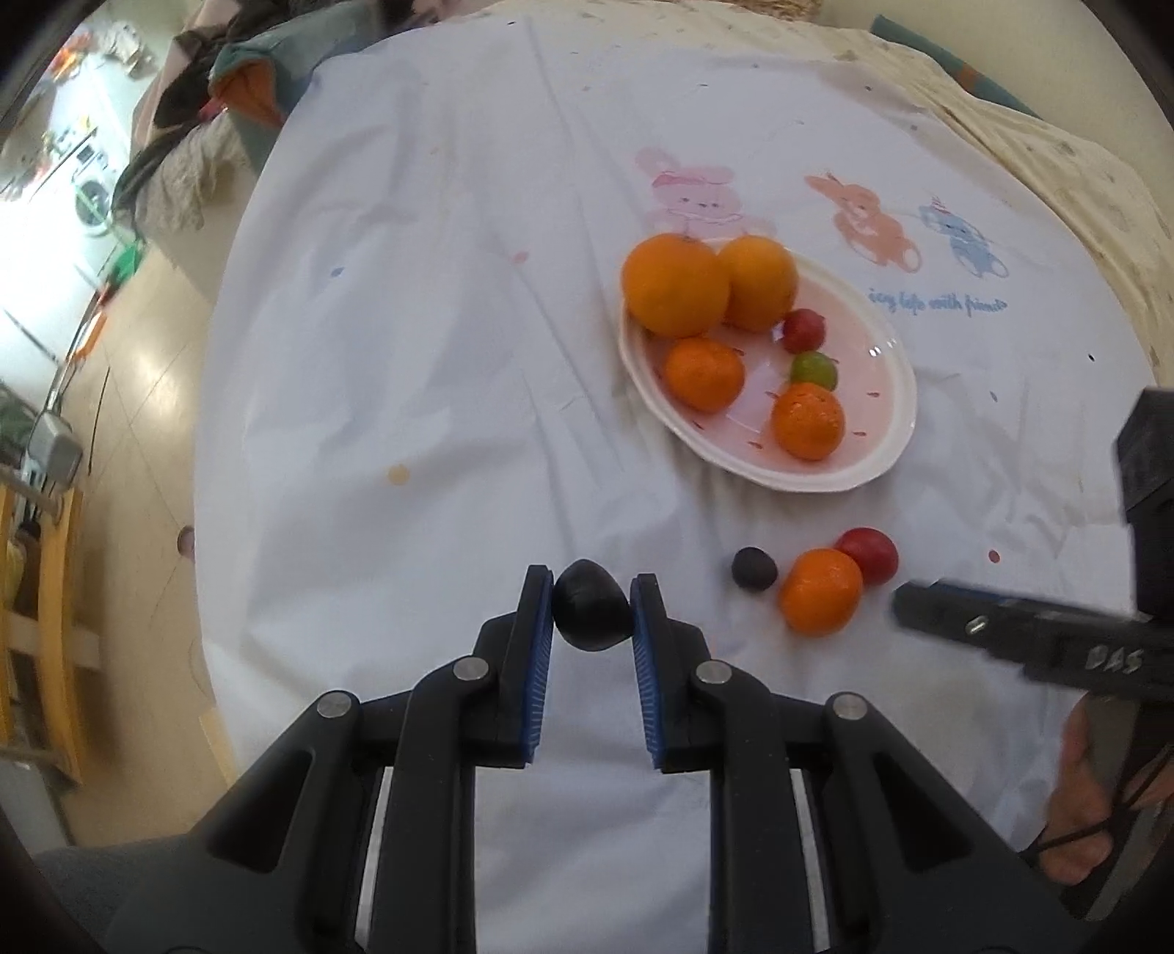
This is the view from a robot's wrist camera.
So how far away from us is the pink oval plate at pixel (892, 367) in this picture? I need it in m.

0.250 m.

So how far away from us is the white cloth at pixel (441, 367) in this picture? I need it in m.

0.231 m.

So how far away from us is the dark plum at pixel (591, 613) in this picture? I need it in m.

0.108 m.

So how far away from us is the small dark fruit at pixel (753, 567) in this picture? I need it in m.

0.206 m.

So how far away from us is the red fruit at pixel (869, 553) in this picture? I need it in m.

0.199 m.

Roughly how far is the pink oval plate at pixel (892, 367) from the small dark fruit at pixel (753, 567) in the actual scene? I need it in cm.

17.6 cm.

